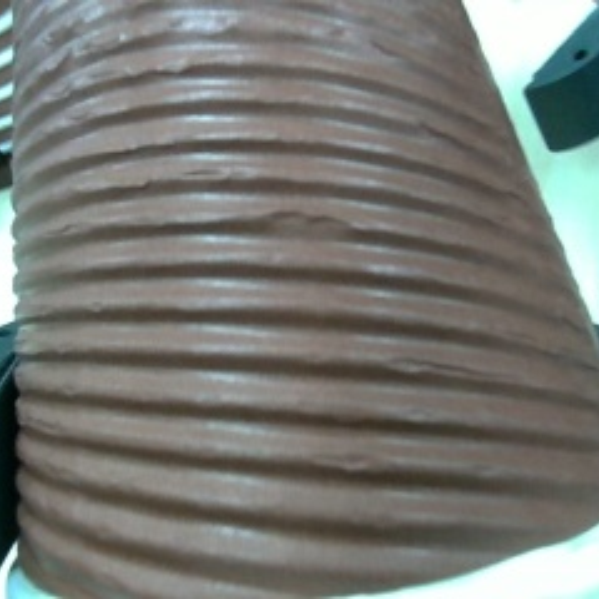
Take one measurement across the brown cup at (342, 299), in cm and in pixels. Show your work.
Real size ≈ 6.8 cm
Edge pixels: (18, 299), (580, 299)
Size in pixels = 580 - 18 = 562 px
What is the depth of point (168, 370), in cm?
5.2
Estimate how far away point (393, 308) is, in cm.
5.1
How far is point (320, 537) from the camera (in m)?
0.046
